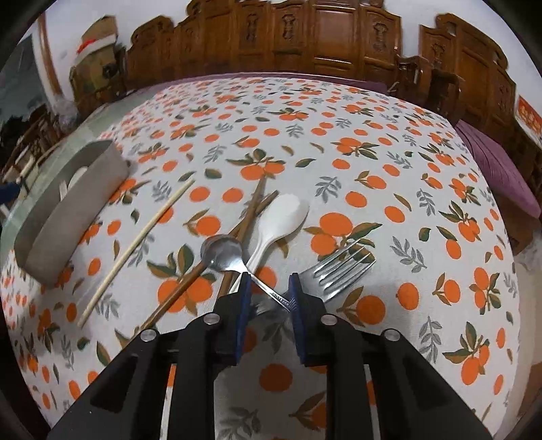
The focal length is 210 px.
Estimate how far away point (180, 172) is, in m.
0.219
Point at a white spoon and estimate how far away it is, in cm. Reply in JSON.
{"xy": [287, 211], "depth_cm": 16.1}
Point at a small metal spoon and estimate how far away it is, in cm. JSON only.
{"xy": [221, 251], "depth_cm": 14.6}
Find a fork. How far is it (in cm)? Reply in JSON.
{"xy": [322, 280], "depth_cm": 13.7}
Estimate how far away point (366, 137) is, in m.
0.245
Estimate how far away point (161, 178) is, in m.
0.218
